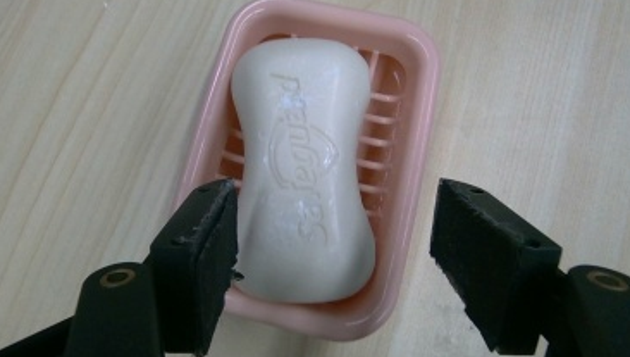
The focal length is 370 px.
I'd like the distance from the camera to the white soap bar at (305, 171). Use inches. Number only.
4.7

Work out how far the pink soap dish at (415, 106) is from the camera's viewpoint. Use inches. Number only.
5.5

Calculate the distance from the pink soap dish at (415, 106) to the white soap bar at (305, 171). Use inches. Number only.
2.1

Find the depth of point (190, 137). Use inches. Number only.
6.7

Tell me the distance from the viewpoint to point (16, 306). Use inches. Number only.
6.1

